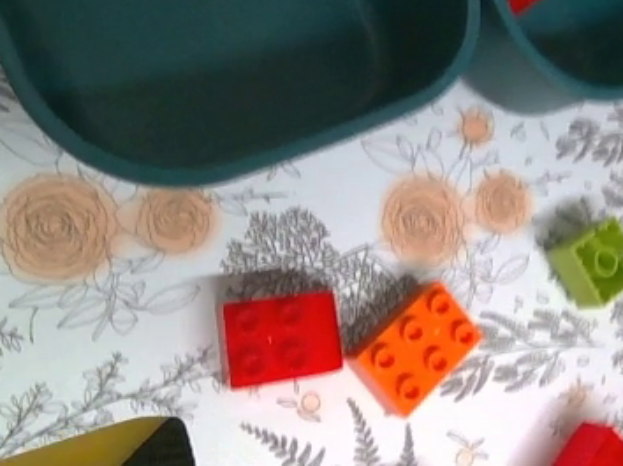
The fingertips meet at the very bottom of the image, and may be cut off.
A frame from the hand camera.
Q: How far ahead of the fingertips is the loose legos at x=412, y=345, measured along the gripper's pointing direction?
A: The loose legos at x=412, y=345: 151 millimeters.
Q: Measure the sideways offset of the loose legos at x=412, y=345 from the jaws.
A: Best guess: 1 millimeter left.
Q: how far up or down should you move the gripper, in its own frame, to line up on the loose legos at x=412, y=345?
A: It's 101 millimeters down in the gripper's frame.
